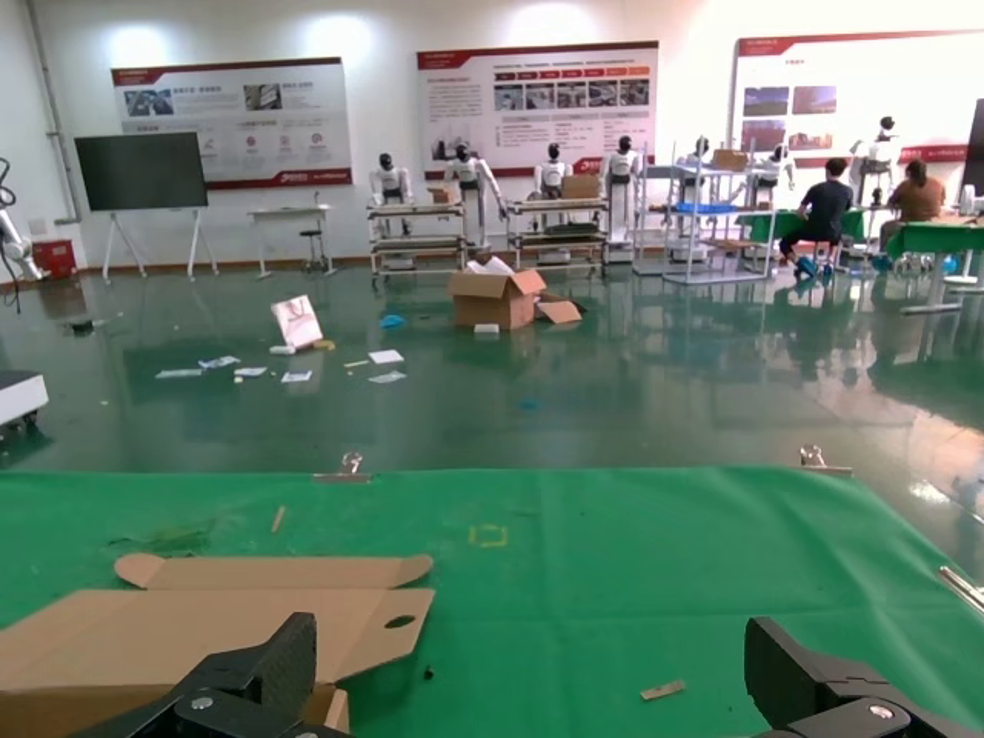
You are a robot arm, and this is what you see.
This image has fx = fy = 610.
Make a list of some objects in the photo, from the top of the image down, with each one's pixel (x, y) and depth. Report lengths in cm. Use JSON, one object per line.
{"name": "wall poster board", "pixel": [823, 96], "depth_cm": 633.2}
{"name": "wall poster board", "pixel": [508, 103], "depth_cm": 674.6}
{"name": "wall poster board", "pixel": [280, 123], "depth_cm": 677.4}
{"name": "white humanoid robot", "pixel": [877, 157], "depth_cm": 606.2}
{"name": "black display screen", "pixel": [149, 171], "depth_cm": 676.0}
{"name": "white humanoid robot", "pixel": [620, 172], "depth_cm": 679.1}
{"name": "white humanoid robot", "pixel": [549, 174], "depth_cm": 689.3}
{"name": "white humanoid robot", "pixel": [474, 177], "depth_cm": 695.6}
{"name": "white humanoid robot", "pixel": [389, 185], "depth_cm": 700.3}
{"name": "white standing desk", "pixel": [319, 212], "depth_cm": 706.6}
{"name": "red box", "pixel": [56, 257], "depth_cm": 660.5}
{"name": "open brown cardboard box", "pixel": [508, 302], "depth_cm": 437.2}
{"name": "white paper bag", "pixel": [295, 317], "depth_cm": 404.9}
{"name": "metal binder clip", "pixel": [351, 462], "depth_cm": 80.4}
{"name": "open brown cardboard box", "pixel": [86, 658], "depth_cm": 42.4}

